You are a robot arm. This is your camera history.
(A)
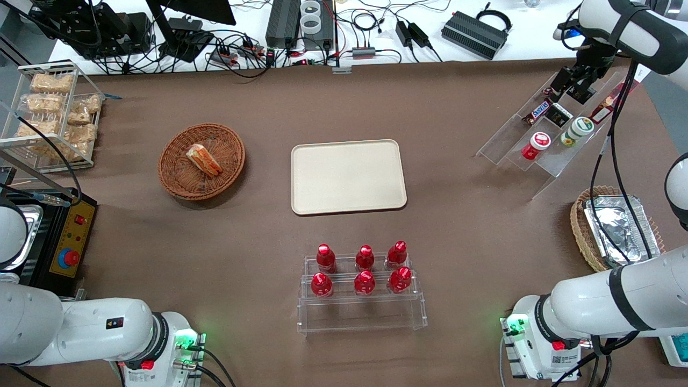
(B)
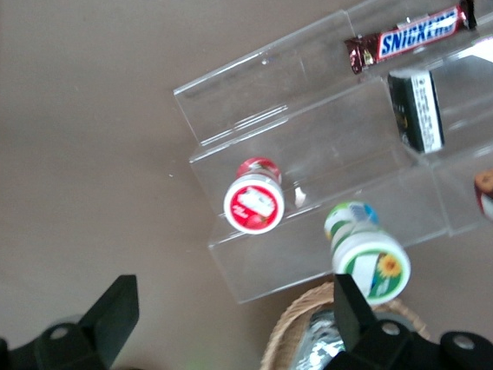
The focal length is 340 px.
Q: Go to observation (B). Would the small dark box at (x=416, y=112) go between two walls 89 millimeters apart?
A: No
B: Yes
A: B
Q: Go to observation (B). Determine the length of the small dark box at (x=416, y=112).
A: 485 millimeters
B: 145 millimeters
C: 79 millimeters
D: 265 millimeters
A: C
